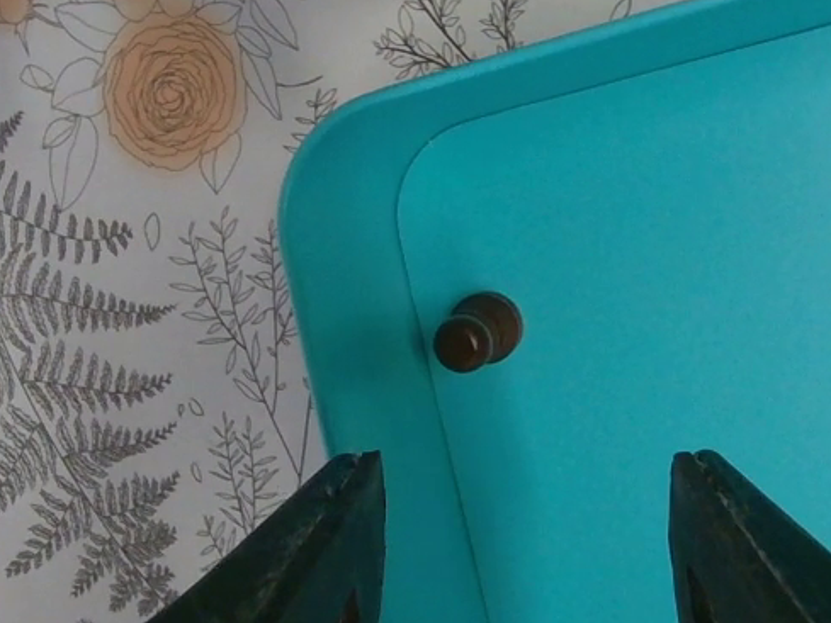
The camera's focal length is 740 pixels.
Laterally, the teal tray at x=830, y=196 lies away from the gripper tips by 6.4 centimetres to the right.
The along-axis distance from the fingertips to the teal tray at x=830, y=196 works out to 7.0 centimetres.
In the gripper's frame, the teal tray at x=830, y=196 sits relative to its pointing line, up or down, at 1.3 centimetres up.
